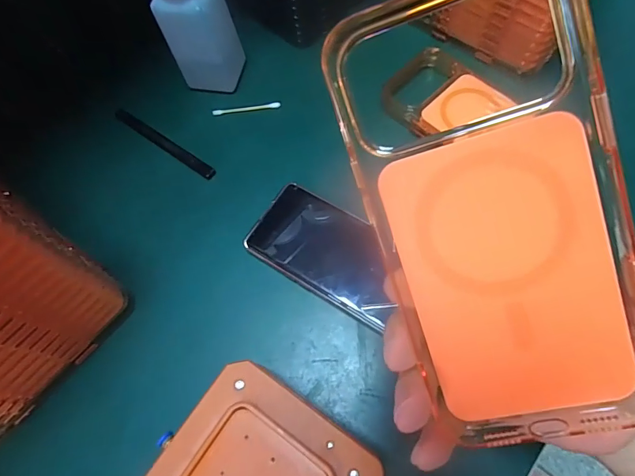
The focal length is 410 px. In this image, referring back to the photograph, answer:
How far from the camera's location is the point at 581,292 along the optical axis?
14.6 cm

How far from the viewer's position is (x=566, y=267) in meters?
0.145

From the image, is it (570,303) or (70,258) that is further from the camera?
(70,258)

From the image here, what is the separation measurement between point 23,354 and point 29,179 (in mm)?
222

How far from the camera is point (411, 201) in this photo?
0.151 m

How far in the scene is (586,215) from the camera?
138 millimetres

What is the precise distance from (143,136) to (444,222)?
408 mm

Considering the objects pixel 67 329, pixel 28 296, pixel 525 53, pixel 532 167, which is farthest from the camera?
pixel 525 53

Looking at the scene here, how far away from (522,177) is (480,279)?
0.041m

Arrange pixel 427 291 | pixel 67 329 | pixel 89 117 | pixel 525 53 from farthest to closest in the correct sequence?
pixel 89 117
pixel 525 53
pixel 67 329
pixel 427 291

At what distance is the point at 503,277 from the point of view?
15.2cm

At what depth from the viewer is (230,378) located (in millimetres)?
268

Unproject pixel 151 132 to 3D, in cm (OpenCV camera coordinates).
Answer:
(-18.5, -11.9, 46.7)

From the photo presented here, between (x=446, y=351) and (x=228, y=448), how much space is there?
154 mm

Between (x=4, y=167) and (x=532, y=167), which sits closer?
(x=532, y=167)

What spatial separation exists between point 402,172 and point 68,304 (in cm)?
25.8

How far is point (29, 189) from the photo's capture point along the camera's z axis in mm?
432

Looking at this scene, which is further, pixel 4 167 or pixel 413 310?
pixel 4 167

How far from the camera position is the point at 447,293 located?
158 millimetres

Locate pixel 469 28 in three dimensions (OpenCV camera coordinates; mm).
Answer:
(155, -213, 401)

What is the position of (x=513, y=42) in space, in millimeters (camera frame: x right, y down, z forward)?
(193, -192, 385)

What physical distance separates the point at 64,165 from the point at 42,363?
0.725 ft

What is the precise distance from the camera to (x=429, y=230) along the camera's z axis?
0.501 feet
